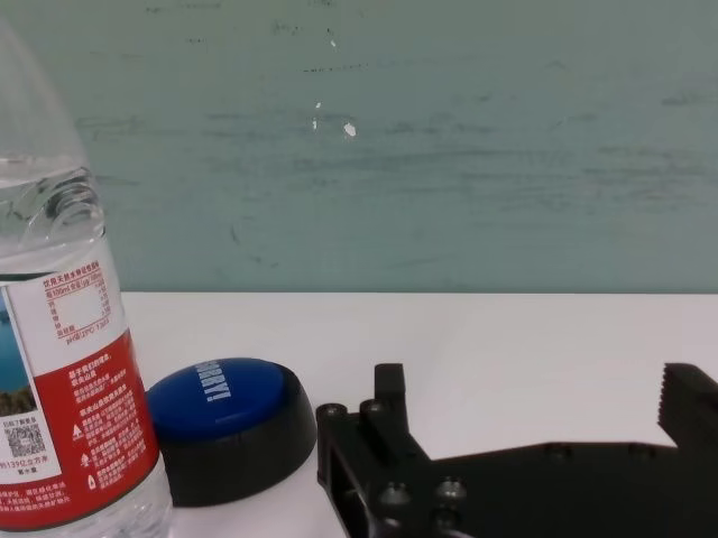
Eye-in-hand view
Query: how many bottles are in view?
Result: There is one bottle, partly cut off at the left edge.
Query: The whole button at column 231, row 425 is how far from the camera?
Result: 28.8 cm
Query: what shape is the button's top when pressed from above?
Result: It's a round, slightly domed top.
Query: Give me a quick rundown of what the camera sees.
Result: A clear plastic water bottle with a red and white label stands at the left edge of a white surface, next to a round push button with a blue top and black base. Black gripper parts come in from the bottom right. Behind the surface is a scuffed grey-green wall or panel with a few white chips.
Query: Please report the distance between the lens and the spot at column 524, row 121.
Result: 44.9 cm
